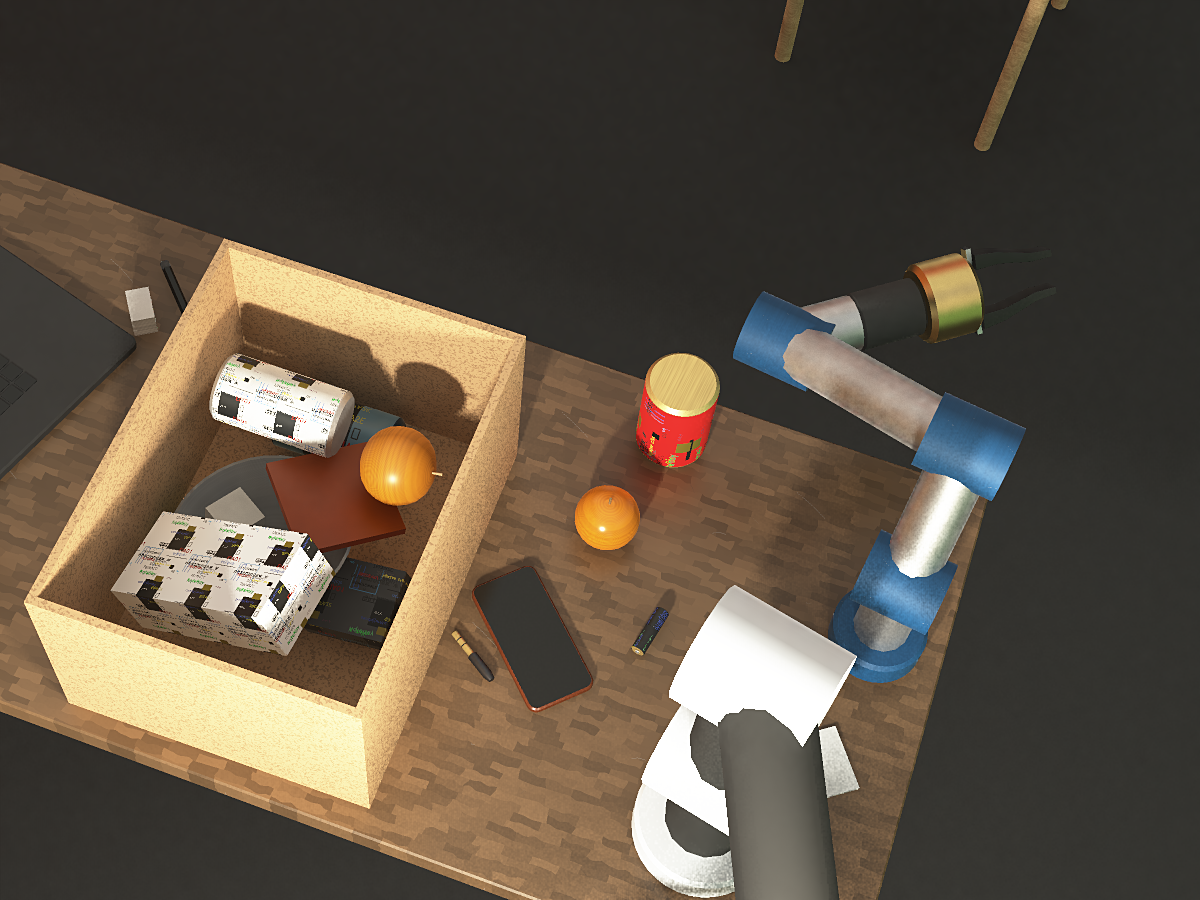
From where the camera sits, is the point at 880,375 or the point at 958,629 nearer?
the point at 880,375

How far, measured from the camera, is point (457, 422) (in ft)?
6.128

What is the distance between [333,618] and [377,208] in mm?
1391

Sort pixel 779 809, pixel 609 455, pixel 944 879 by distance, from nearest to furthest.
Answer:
pixel 779 809 < pixel 609 455 < pixel 944 879

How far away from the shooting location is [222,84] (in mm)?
3123

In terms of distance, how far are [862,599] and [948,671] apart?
3.408 ft

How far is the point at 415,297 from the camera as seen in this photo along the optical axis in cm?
293.9

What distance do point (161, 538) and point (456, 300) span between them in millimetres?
1321

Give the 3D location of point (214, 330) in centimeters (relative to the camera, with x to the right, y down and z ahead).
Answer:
(-36.7, -11.4, 177.1)

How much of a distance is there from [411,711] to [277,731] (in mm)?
178

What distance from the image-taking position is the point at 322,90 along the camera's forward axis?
313.3 cm

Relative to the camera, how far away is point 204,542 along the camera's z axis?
1647 millimetres

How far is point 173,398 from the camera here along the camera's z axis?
5.638 feet

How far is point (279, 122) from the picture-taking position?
3.092 meters

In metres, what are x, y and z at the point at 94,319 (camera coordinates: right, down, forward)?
(-0.524, -0.135, 1.927)

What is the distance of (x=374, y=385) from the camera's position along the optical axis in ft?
6.103

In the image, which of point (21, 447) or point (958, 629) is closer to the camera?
point (21, 447)
